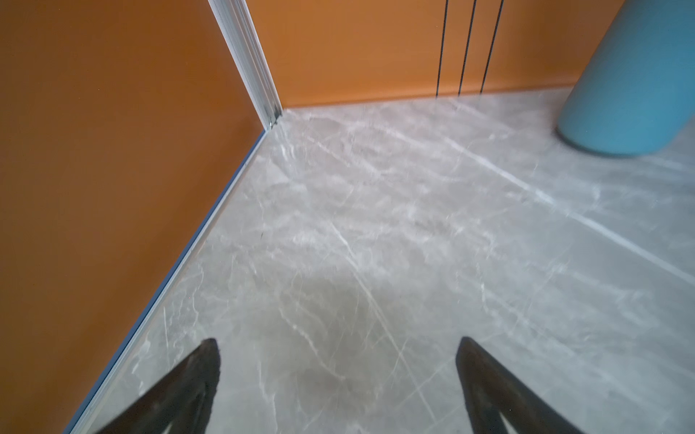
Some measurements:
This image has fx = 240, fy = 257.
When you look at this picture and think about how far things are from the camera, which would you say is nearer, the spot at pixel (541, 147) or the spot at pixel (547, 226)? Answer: The spot at pixel (547, 226).
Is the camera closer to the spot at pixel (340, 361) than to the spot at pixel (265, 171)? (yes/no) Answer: Yes.
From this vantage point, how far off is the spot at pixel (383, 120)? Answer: 40.1 centimetres.
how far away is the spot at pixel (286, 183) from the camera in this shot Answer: 34.9 centimetres.
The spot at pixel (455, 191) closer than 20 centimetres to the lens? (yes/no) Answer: No.
